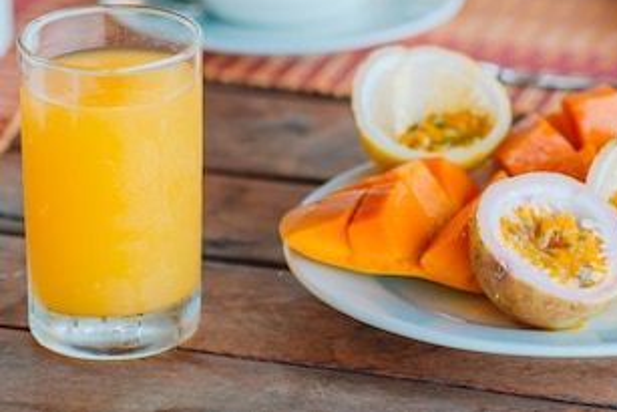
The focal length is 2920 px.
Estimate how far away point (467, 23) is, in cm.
125.0
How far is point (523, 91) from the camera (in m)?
1.171
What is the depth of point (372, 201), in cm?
96.3
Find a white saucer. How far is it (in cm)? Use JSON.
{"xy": [360, 27], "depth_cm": 120.5}
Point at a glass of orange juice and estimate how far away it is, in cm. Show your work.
Position in the image: (111, 179)
Edges: (111, 11), (115, 356)
Span in the image = √((115 − 111)² + (356 − 11)²) = 345 px
Physical span ≈ 11.2 cm
Distance from the camera = focal length × physical span / span in the image = 2920 × 11.2 / 345 = 94.8 cm
